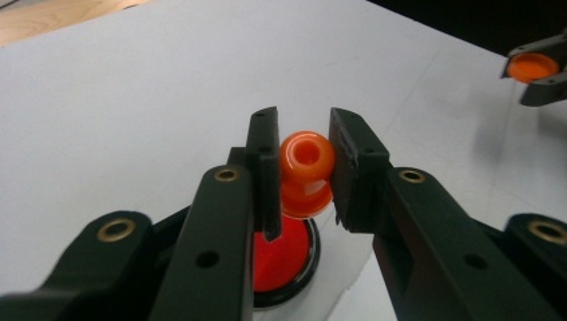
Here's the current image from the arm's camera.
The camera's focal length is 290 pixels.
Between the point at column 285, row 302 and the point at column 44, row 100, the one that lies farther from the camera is the point at column 44, row 100.
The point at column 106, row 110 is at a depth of 211 mm.
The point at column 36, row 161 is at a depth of 177 mm.
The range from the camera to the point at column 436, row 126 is 264 mm.
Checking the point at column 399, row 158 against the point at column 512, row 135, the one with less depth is the point at column 399, row 158.
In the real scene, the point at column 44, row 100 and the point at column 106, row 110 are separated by 43 mm, point to point.
